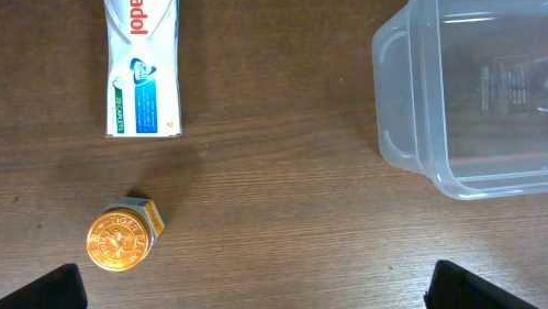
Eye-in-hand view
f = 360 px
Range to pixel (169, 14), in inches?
Close to 9.4 in.
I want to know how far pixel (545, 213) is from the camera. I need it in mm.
It's about 314 mm away.
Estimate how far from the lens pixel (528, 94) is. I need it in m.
I'd estimate 0.305 m.
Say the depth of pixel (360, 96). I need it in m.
About 0.289 m.
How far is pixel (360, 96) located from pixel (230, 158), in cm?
~11.6 cm
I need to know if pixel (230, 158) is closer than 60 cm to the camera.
Yes.
